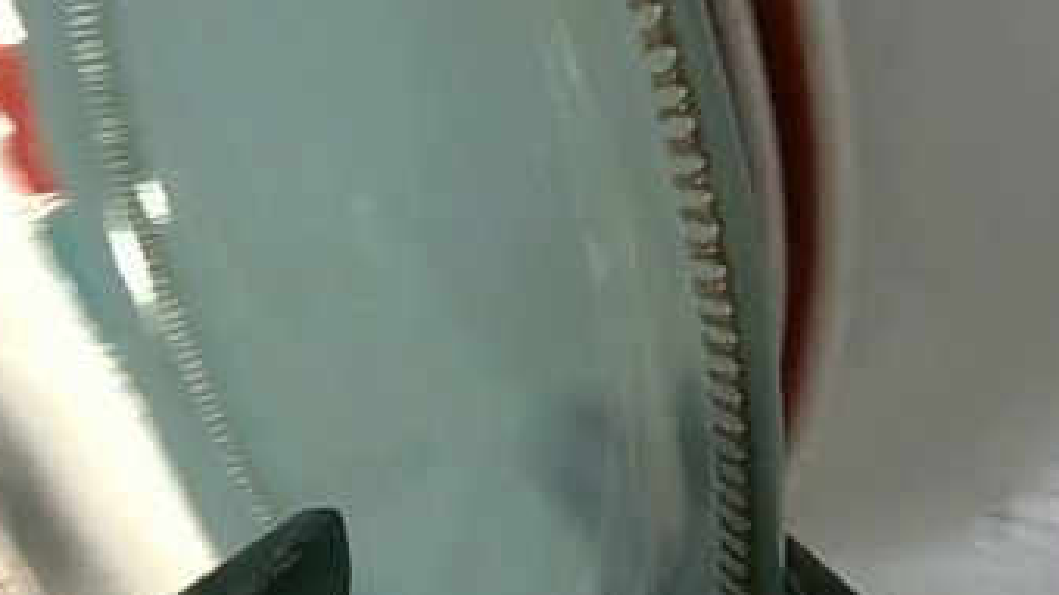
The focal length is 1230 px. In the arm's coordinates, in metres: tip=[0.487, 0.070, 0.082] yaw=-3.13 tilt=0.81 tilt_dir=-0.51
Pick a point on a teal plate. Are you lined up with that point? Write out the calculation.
Teal plate: at (409, 238)
Spot straight below the gripper: (809, 370)
Error right in the image ≈ -0.056 m
Error up in the image ≈ 0.017 m
Image right, in the arm's axes = (cos(yaw), sin(yaw)) = (cos(-3.13), sin(-3.13)) = (-1.000, -0.012)
Image up, in the arm's axes = (-sin(yaw), cos(yaw)) = (0.012, -1.000)
Move = error right · image right + error up · image up = -0.056 · (-1.000, -0.012) + 0.017 · (0.012, -1.000) = (0.056, -0.016) m
Target = tip + move = (0.487, 0.070) + (0.056, -0.016) = (0.543, 0.054) m
Distance to move = √(0.056² + (-0.016)²) = 0.058 m
Lined up (within 0.02 m)? 0.058 ≥ 0.02, so no
